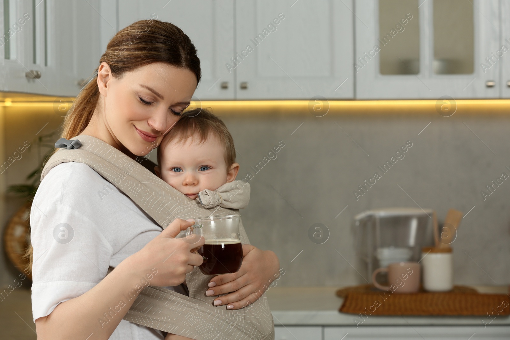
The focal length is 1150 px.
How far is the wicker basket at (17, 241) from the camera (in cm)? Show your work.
Edge pixels: (29, 202), (29, 279)
Physical size ≈ 23.0 cm
Apparent size = 279 - 202 = 77 px
Depth = focal length · physical size / apparent size = 1150 · 23.0 / 77 = 343.5 cm
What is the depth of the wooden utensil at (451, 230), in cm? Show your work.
Edge pixels: (456, 209), (443, 248)
Physical size ≈ 12.8 cm
Apparent size = √((456 - 443)² + (248 - 209)²) = 41 px
Depth = focal length · physical size / apparent size = 1150 · 12.8 / 41 = 359.0 cm
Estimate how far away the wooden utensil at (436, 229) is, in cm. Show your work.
Edge pixels: (434, 211), (436, 246)
Physical size ≈ 11.2 cm
Apparent size = √((436 - 434)² + (246 - 211)²) = 35 px
Depth = focal length · physical size / apparent size = 1150 · 11.2 / 35 = 368.0 cm
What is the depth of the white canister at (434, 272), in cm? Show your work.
Edge pixels: (437, 247), (437, 291)
Physical size ≈ 13.6 cm
Apparent size = 291 - 247 = 44 px
Depth = focal length · physical size / apparent size = 1150 · 13.6 / 44 = 355.5 cm
